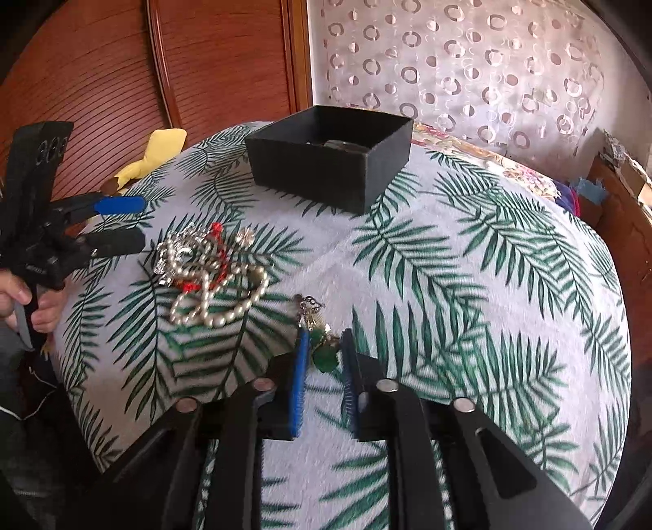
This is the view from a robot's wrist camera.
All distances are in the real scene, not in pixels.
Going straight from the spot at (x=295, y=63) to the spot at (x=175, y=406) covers 1503 mm.
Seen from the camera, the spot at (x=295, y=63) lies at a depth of 987 mm.
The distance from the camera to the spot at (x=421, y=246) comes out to 180 mm.
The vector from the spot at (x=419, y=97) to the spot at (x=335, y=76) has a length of 765 mm.
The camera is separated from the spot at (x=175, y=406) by 62 mm.
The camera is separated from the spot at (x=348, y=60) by 1531 mm.
